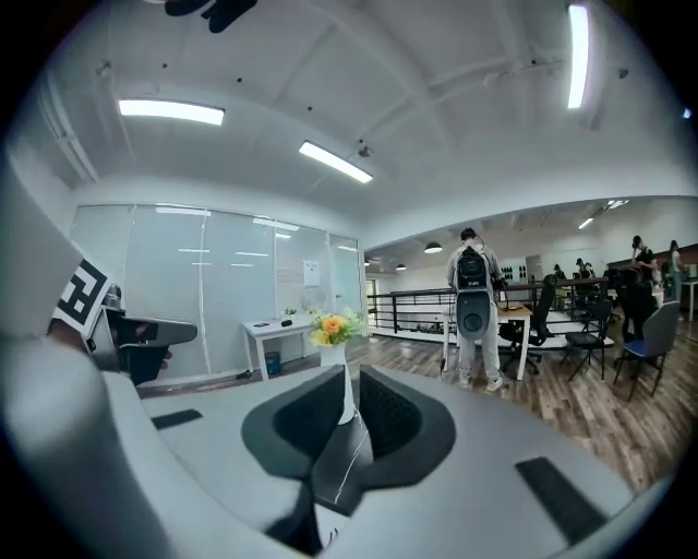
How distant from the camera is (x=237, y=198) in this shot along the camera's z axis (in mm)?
2216

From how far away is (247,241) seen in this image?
91.53 inches

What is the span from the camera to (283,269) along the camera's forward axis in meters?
2.722

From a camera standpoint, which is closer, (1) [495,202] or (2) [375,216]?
(1) [495,202]

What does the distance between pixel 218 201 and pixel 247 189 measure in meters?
0.545

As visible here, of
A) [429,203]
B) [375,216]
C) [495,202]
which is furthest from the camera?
[375,216]

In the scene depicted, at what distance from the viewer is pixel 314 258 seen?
3.191 m

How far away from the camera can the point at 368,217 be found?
160.22 inches

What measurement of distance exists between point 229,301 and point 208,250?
2.678 feet

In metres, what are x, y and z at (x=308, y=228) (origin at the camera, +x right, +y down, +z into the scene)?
(-0.880, -1.091, 3.138)

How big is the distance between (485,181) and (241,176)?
424.7 centimetres

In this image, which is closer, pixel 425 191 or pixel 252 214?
pixel 252 214

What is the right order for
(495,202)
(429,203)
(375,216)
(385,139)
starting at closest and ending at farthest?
(495,202) → (385,139) → (429,203) → (375,216)

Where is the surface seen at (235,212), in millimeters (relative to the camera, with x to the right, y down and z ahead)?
(-1865, -1130, 2180)

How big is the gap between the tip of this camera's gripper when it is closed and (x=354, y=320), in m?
0.307

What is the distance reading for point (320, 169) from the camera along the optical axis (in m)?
2.822

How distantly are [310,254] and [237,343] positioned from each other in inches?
78.67

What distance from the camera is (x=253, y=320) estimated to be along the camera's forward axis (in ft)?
7.605

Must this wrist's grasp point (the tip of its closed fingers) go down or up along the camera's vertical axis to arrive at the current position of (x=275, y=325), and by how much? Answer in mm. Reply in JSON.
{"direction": "down", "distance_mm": 450}

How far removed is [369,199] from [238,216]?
3049mm

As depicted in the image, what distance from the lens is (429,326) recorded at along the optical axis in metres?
3.824

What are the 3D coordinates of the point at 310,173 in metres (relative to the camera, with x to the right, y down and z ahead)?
(-0.829, -2.185, 2.854)

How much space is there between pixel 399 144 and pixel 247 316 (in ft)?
13.213

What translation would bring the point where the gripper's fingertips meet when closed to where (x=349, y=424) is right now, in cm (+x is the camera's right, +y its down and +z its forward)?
(0.0, 34.5, 27.5)

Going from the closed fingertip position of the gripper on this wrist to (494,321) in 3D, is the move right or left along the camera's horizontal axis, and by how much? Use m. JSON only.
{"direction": "right", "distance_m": 1.401}

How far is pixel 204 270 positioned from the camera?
187.7 cm

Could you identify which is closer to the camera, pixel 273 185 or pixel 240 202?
pixel 240 202
